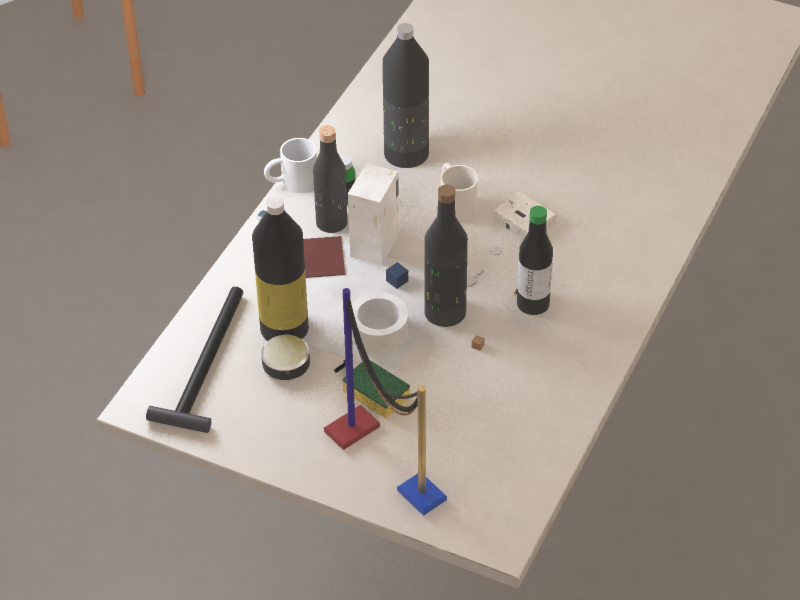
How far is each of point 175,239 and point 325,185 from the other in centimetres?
123.4

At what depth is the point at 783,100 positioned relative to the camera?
515.4 cm

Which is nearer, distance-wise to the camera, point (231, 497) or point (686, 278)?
point (231, 497)

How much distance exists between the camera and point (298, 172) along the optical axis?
378.2cm

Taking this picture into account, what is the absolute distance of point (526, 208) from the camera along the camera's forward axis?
3748 millimetres

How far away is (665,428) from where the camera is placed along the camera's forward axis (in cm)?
439.3

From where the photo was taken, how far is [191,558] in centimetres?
416.1

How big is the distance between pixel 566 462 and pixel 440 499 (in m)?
0.232

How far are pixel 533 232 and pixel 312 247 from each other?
18.46 inches

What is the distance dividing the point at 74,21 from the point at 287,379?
223.4cm

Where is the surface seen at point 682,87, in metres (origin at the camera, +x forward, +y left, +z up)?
(4.027, -0.574, 0.431)

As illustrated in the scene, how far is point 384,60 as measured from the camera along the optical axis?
3.720 meters

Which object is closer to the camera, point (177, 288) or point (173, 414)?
point (173, 414)

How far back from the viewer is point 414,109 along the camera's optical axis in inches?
148.12

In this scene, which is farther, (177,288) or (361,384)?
(177,288)

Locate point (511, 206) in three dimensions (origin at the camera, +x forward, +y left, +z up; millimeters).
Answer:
(3753, -211, 177)

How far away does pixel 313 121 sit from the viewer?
201.35 inches
